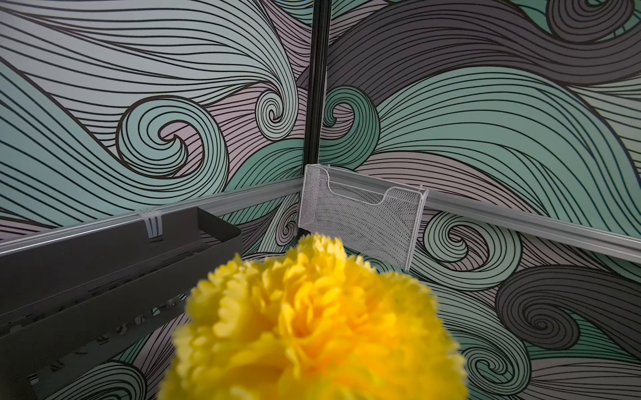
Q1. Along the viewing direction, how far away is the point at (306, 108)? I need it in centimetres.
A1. 55.7 centimetres

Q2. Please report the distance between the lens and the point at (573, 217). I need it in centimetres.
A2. 36.6 centimetres

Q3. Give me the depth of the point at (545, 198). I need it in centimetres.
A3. 38.0 centimetres

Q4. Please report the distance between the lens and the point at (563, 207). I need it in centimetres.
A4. 37.0 centimetres

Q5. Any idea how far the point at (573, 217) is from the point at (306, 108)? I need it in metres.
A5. 0.541 metres

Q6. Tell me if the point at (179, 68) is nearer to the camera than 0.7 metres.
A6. Yep

